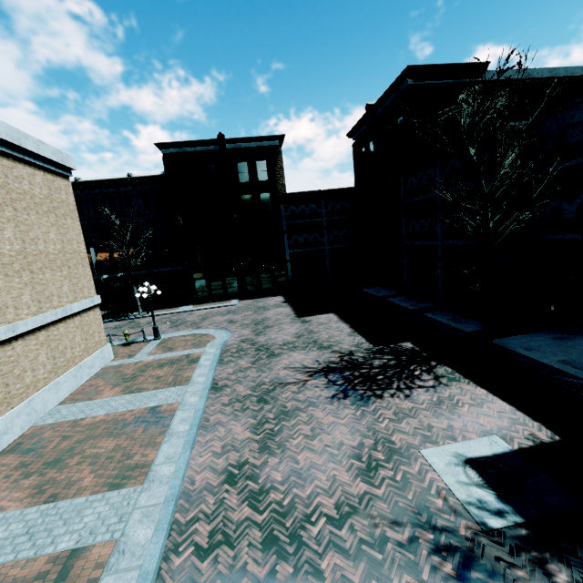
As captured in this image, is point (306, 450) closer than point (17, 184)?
Yes

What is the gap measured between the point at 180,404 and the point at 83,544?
482cm

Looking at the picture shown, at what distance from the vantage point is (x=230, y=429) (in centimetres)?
877

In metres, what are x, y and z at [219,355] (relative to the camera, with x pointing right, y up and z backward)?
(-3.66, -3.24, -14.73)

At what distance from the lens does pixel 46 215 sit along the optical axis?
12250 millimetres

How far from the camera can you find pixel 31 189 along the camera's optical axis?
1161 centimetres

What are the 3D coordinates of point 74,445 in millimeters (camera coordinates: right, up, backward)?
(-6428, -4569, -8625)

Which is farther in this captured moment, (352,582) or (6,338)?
(6,338)

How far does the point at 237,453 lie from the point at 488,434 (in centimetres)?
650

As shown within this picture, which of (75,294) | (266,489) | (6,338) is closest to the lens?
(266,489)

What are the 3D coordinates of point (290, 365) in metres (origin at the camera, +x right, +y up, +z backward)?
(-0.06, -3.25, -12.77)

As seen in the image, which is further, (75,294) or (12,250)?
(75,294)

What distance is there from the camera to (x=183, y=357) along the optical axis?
1487 centimetres

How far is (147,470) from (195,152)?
2685 centimetres

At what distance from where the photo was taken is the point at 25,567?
17.3 ft

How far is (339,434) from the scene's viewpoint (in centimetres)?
799

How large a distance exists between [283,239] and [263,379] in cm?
1945

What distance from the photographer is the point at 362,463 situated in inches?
273

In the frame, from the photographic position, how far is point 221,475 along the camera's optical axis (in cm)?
702

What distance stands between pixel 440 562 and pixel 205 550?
4042 millimetres

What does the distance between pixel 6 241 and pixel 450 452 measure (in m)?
15.1

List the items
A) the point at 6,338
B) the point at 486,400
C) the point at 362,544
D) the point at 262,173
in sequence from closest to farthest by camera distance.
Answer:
the point at 362,544, the point at 486,400, the point at 6,338, the point at 262,173

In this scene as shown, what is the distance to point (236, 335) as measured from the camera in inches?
706
